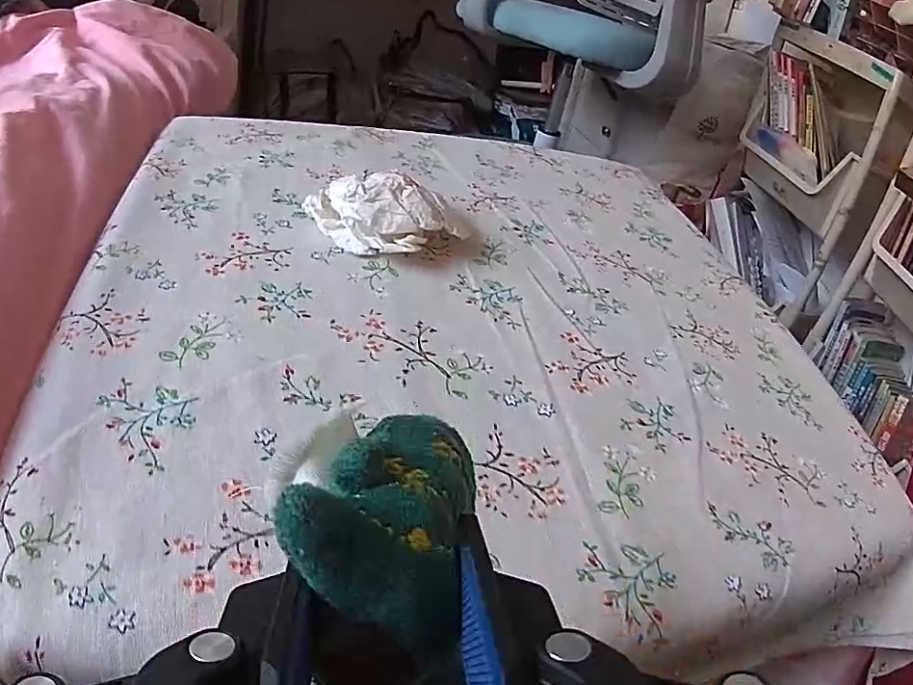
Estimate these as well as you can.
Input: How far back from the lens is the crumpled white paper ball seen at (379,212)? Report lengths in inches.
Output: 14.3
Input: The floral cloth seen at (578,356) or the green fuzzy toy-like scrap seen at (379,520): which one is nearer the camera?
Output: green fuzzy toy-like scrap
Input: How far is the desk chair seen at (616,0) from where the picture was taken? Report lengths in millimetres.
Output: 777
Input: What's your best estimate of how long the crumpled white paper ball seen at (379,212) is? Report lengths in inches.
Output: 3.9
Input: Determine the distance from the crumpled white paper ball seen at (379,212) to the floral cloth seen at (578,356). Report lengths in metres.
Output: 0.151
